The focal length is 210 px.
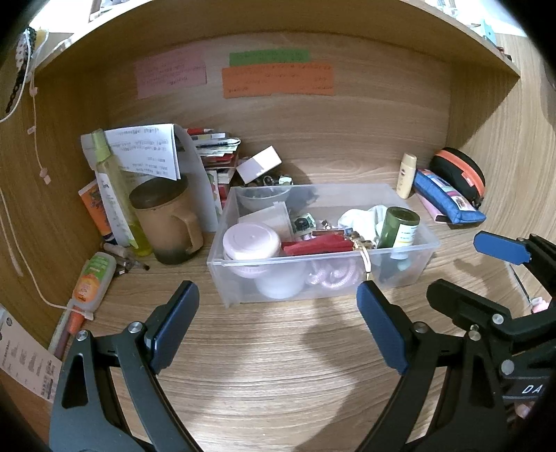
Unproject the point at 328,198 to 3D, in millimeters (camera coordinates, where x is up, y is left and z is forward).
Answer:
(43, -80, 330)

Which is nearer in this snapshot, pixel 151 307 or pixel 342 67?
pixel 151 307

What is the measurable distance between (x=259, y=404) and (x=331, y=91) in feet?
1.535

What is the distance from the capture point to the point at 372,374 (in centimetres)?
15.3

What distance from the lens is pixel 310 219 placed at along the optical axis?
0.951 ft

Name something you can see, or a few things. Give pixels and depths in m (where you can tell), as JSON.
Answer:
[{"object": "blue pouch", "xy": [448, 198], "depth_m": 0.305}, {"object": "black-orange case", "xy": [459, 174], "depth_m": 0.304}, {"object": "yellow-green bottle", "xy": [115, 205], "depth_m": 0.241}, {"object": "green bottle", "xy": [400, 228], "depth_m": 0.194}, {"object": "pink-lidded jar", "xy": [252, 240], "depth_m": 0.214}, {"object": "small orange-labelled bottle", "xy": [92, 282]}]

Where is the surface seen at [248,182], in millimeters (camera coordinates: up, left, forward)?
(71, 50, 347)

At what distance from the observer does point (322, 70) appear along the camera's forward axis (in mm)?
310

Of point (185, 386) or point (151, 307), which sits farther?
point (151, 307)

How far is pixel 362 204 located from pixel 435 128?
30.8 centimetres

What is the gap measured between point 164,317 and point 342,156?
1.390ft

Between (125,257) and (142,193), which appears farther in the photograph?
(125,257)

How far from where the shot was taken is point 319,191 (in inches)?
12.65

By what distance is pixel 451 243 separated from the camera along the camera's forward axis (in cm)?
29.1

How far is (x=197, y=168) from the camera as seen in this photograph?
0.281 metres

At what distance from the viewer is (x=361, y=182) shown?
17.58 inches

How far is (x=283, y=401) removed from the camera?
0.141 meters
